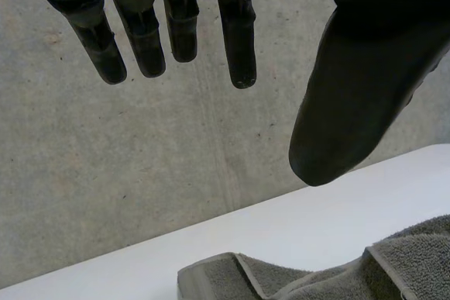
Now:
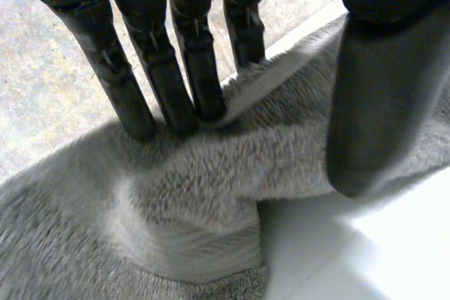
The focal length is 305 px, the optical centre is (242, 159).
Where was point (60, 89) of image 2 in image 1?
[58, 180]
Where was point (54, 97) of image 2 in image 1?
[50, 186]
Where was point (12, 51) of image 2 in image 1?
[33, 137]
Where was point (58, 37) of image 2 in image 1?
[80, 136]
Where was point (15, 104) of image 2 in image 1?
[10, 182]
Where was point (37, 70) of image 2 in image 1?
[46, 159]
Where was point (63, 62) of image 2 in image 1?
[74, 158]
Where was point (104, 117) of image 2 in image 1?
[89, 218]
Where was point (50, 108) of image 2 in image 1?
[41, 195]
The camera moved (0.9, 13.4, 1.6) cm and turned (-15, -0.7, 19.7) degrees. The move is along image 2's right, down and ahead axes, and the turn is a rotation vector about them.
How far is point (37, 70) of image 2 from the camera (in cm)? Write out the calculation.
Match in image 1: (46, 159)
Lens distortion: small
Corrected for the turn = (46, 159) rotated by (15, 0.7, -19.7) degrees = (48, 146)
Disparity in y = 146 - 70 = 76 px
Pixels from centre = 146 - 159 = -13 px
Depth = (focal length * move down - pixels from centre * move ahead) / disparity = (305 * 13.4 - (-13) * 1.6) / 76 = (4087 - (-20.8)) / 76 = 4107.8 / 76 = 54.1 cm
